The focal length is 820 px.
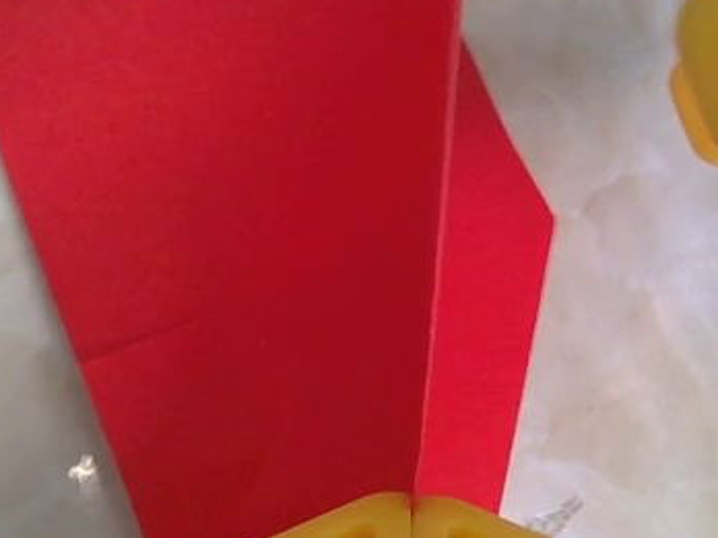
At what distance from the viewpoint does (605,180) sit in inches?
6.81

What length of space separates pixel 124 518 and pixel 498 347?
0.07 m

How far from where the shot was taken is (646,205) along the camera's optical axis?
6.93 inches

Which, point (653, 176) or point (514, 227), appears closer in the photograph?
point (514, 227)

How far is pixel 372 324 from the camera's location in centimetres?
14.0

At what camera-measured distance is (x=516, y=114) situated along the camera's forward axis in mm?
168

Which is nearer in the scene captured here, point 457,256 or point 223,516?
point 223,516

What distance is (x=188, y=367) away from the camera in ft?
0.41

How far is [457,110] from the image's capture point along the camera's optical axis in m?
0.16

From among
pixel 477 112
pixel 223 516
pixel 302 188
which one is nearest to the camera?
pixel 223 516

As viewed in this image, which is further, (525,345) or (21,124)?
(525,345)

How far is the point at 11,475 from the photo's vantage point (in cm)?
11.2

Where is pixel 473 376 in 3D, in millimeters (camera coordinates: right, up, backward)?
(21, -19, -145)

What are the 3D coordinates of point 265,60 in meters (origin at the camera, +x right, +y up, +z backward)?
(-0.017, 0.038, -0.146)

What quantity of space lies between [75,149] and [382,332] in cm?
5.8

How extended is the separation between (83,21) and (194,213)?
3.7cm

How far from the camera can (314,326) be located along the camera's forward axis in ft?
0.44

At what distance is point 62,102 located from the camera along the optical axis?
0.13 meters

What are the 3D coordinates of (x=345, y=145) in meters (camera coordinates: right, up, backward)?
(-0.002, 0.023, -0.148)

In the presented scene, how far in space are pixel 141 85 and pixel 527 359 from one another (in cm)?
8.4

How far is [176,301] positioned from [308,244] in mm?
25

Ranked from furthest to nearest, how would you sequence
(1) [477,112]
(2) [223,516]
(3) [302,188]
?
1. (1) [477,112]
2. (3) [302,188]
3. (2) [223,516]
